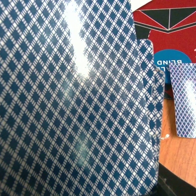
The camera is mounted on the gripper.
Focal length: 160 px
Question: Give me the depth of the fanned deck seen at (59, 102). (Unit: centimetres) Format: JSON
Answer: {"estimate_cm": 5.4}

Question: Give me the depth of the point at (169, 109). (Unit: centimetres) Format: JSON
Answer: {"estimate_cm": 18.1}

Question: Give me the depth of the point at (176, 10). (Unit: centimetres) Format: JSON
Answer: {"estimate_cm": 23.7}

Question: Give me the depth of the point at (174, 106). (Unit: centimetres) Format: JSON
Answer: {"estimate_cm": 17.4}

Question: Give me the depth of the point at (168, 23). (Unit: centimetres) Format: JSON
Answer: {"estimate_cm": 22.9}

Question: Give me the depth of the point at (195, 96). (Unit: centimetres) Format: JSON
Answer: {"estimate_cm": 17.6}

